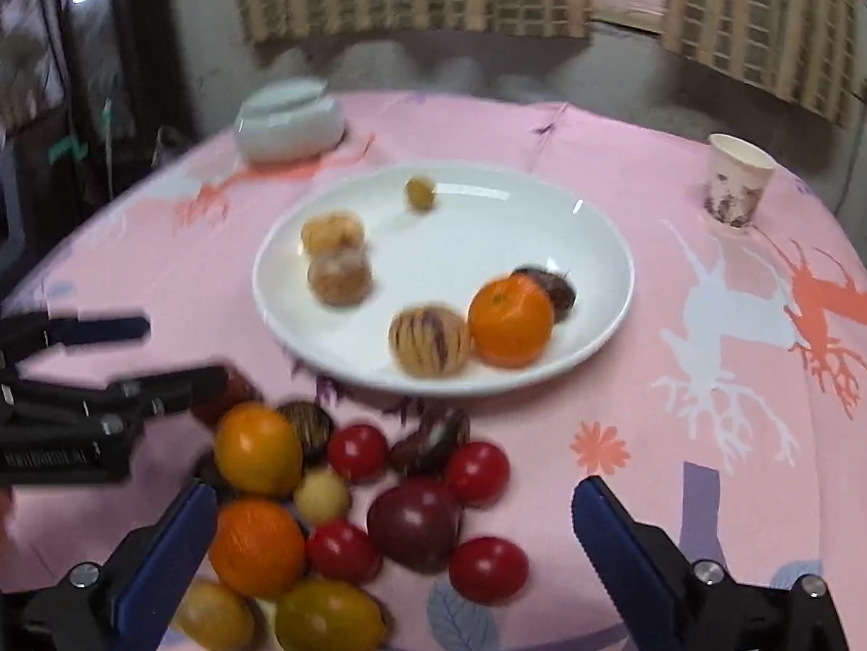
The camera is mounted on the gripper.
I'd like to know the width of the dark plum-coloured fruit at column 416, row 522.
Answer: 3.8 centimetres
Tell me the distance from the viewpoint to the dark plum-coloured fruit at column 416, row 522.
Answer: 16.0 centimetres
